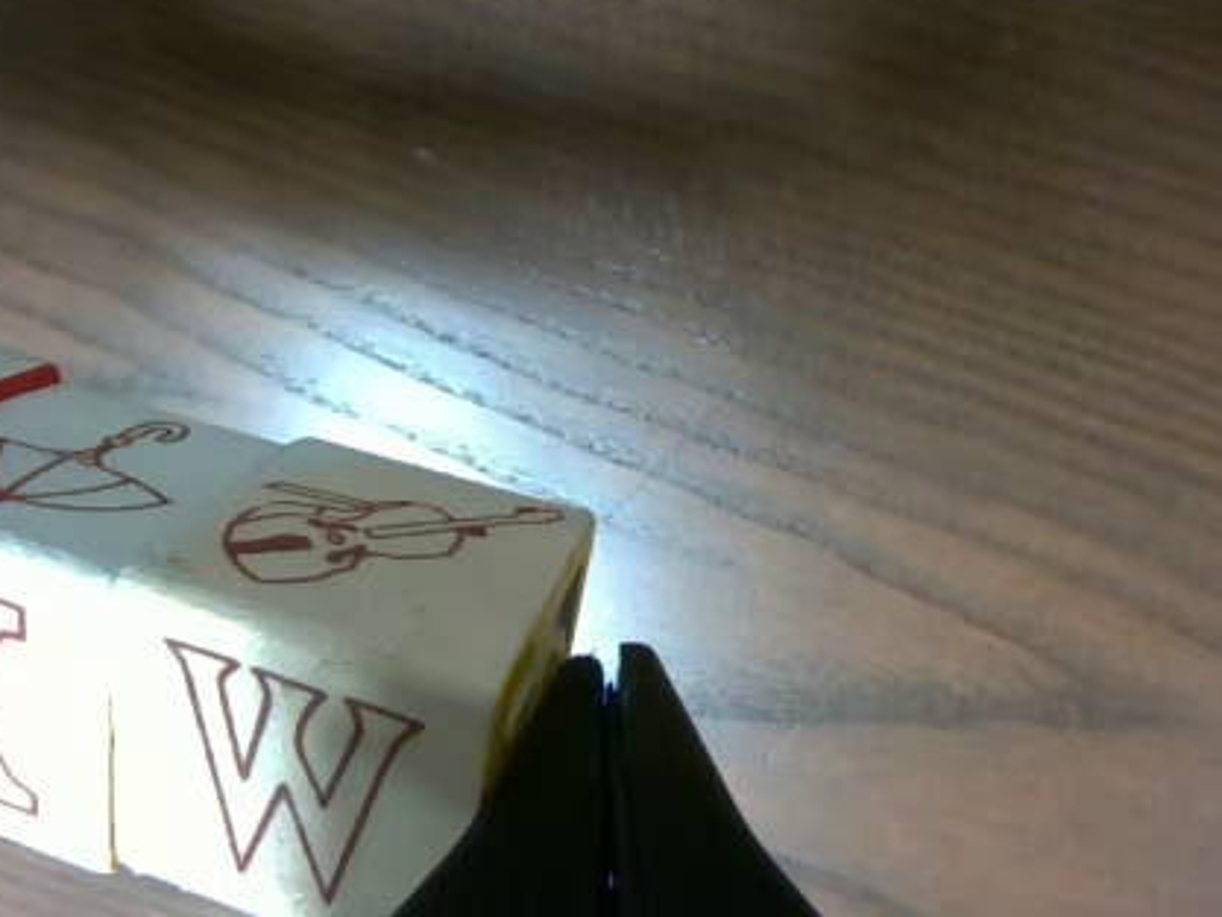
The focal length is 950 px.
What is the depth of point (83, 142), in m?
0.174
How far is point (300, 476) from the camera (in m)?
0.104
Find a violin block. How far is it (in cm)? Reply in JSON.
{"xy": [344, 622], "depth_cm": 8.0}
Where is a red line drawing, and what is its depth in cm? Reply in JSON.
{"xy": [57, 479], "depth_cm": 9.5}
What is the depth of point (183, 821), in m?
0.085
